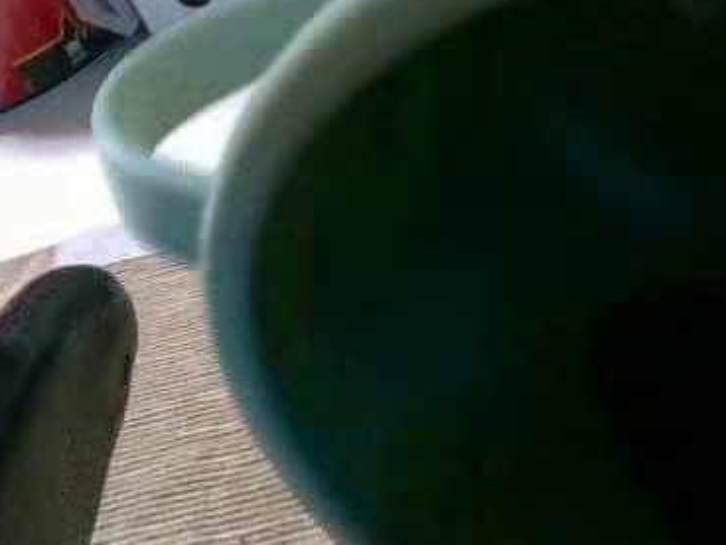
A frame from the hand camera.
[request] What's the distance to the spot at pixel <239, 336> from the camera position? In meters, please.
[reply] The depth is 0.064 meters.
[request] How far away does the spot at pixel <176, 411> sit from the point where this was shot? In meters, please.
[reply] 0.136 meters.
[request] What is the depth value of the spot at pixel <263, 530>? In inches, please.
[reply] Maybe 4.5 inches.
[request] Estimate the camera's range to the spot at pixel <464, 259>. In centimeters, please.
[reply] It's 9.2 centimeters away.
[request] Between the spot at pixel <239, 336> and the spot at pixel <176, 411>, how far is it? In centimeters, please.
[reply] About 7.8 centimeters, straight-line.
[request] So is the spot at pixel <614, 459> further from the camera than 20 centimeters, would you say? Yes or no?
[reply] no
